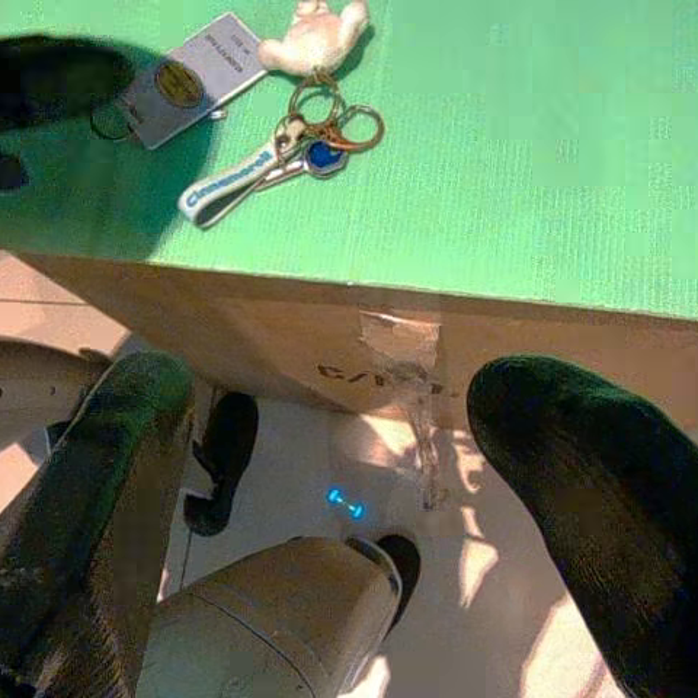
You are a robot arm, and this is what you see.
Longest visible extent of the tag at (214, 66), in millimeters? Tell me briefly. Based on the photo, the length of the tag at (214, 66) is estimated at 78 mm.
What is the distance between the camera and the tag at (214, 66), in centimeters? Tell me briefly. Measured from the camera, the tag at (214, 66) is 30 cm away.
